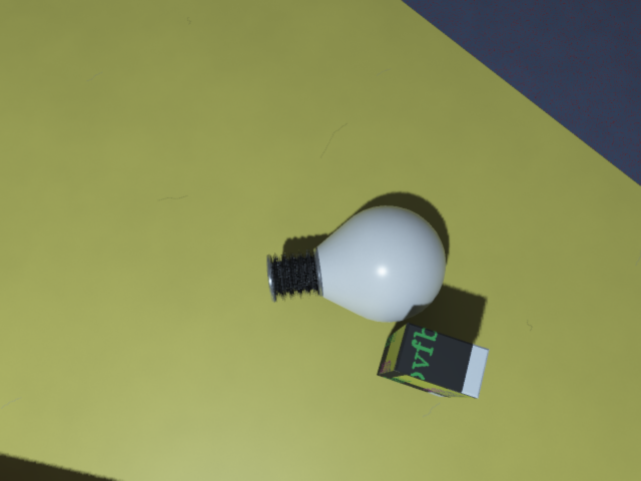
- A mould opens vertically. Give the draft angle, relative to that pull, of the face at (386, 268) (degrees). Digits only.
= 70
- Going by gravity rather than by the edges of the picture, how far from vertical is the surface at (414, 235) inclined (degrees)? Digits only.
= 67
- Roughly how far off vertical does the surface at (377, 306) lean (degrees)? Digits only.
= 29
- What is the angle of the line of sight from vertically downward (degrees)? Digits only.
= 17
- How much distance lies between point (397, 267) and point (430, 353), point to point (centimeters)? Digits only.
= 4.1
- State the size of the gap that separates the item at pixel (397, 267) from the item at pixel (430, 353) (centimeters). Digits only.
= 0.5
